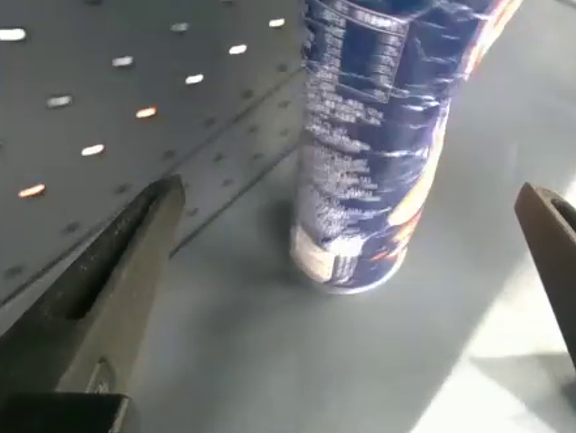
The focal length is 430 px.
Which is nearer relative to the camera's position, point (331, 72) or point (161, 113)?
point (331, 72)

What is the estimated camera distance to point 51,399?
66 mm

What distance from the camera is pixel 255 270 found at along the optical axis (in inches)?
9.28

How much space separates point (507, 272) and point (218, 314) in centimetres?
16.4

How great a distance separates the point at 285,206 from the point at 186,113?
0.088m

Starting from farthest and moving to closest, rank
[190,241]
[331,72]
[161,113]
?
[190,241] → [161,113] → [331,72]

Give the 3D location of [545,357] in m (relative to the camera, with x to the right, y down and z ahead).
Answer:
(0.134, 0.074, 0.216)

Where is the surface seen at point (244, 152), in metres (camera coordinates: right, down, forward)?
(-0.024, -0.036, 0.245)

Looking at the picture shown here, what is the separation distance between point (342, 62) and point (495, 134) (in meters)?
0.233

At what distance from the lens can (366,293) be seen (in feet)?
0.762

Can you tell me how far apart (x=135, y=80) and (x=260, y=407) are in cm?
14.9

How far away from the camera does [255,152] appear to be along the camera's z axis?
254 millimetres

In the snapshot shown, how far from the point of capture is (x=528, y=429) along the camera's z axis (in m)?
0.197

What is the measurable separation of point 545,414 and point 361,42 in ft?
0.654

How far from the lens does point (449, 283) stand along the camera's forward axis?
237mm

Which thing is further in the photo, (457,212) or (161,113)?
(457,212)

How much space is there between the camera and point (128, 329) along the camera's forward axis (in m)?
0.095

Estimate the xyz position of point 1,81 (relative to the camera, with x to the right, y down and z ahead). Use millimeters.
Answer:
(-81, -38, 127)

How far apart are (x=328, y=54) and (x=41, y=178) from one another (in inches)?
4.27

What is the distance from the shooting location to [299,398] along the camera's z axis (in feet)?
0.662

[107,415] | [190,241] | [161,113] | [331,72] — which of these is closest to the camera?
[107,415]

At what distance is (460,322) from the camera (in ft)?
0.738

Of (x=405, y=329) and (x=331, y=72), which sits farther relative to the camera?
(x=405, y=329)
